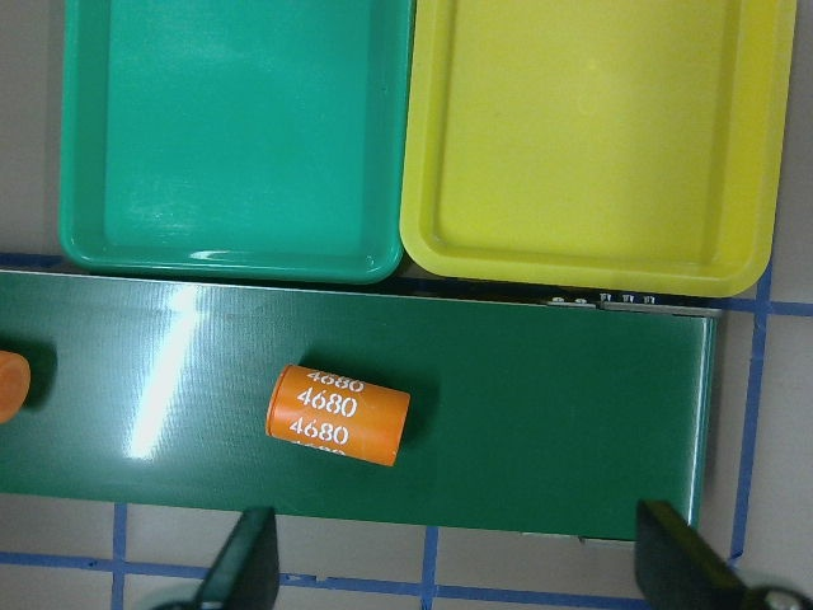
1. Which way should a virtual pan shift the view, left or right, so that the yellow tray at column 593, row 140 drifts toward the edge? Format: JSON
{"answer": "left"}
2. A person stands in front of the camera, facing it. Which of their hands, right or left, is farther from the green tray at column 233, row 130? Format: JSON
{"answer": "left"}
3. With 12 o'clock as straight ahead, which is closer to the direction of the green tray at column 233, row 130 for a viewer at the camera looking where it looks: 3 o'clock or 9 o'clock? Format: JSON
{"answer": "9 o'clock"}
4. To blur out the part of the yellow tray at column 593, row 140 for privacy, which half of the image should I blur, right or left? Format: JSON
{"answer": "right"}
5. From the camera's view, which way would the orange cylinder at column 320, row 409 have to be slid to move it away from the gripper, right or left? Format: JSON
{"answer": "left"}
